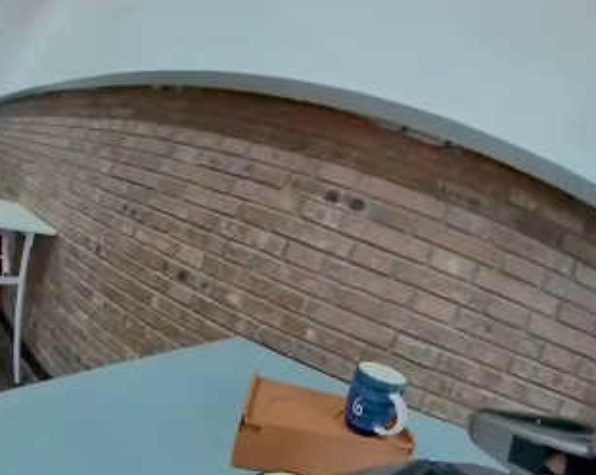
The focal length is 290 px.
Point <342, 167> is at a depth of 79.4 centimeters.
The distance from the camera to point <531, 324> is 50.7 centimeters.
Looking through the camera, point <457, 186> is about 66.0 centimeters away.
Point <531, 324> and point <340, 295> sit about 49.0 centimeters from each other.
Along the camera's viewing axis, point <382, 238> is 70.8 centimeters out.
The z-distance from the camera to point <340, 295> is 72.2 centimeters.
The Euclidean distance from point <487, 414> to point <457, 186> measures 63.5 centimeters.
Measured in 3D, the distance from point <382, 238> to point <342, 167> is 22.3 centimeters.
